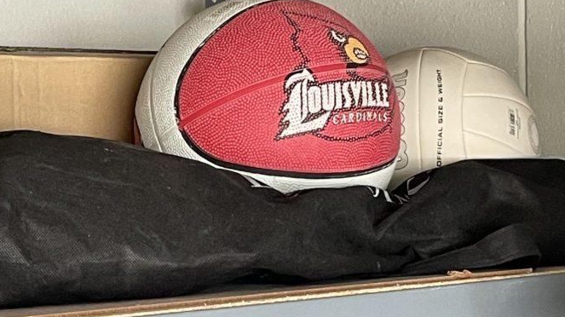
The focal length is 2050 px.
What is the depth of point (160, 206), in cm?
181.4
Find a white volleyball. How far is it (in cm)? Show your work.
Location: (458, 110)
Edges: (396, 93), (536, 133)
Size in the image = √((536 - 396)² + (133 - 93)²) = 146 px
Real size ≈ 15.7 cm
Depth = focal length · real size / size in the image = 2050 · 15.7 / 146 = 220.4 cm
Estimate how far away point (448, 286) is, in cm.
191.9
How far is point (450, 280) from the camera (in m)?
1.917
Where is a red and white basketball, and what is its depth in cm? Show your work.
Location: (274, 96)
Edges: (149, 70), (397, 120)
Size in the image = √((397 - 149)² + (120 - 70)²) = 253 px
Real size ≈ 25.1 cm
Depth = focal length · real size / size in the image = 2050 · 25.1 / 253 = 203.4 cm
